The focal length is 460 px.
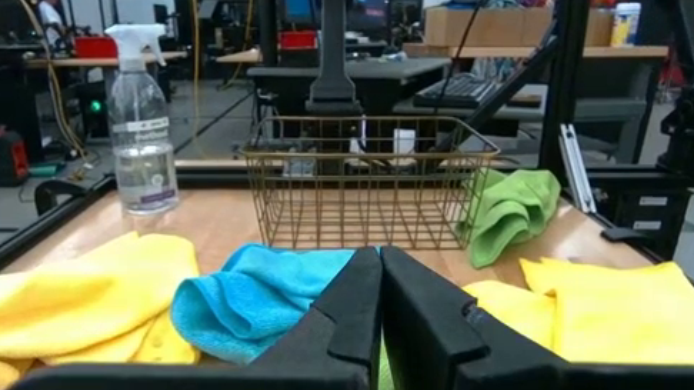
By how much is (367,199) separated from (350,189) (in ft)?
0.195

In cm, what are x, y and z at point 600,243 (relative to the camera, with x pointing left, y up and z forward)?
(-31.8, -6.1, 58.5)

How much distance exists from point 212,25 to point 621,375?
5.661 metres

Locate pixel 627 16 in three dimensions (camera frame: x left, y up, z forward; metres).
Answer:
(-1.451, 0.924, 2.410)

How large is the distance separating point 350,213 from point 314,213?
51 mm

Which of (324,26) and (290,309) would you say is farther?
(324,26)

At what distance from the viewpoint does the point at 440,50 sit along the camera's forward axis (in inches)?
95.86

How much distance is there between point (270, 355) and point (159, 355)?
349 mm

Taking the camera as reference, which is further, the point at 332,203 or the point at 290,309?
the point at 332,203

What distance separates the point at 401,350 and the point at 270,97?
1296mm

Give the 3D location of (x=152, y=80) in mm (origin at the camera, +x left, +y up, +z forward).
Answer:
(277, 162, 648)

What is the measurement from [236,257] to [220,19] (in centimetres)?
532.1

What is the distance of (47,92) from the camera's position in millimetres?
4235

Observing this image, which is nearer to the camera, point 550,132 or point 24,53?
point 550,132

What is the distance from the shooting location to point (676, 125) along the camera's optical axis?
2.602ft

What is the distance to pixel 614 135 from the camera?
3145mm

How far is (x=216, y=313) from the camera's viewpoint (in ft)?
1.153

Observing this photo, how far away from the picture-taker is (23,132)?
3750mm

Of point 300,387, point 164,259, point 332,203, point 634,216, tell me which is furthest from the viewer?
point 634,216

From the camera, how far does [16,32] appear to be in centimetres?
399.1

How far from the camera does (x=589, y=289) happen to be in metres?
0.456

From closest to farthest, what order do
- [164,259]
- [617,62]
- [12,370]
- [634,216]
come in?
[12,370], [164,259], [634,216], [617,62]

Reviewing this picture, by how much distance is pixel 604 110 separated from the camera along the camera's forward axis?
2.863 meters
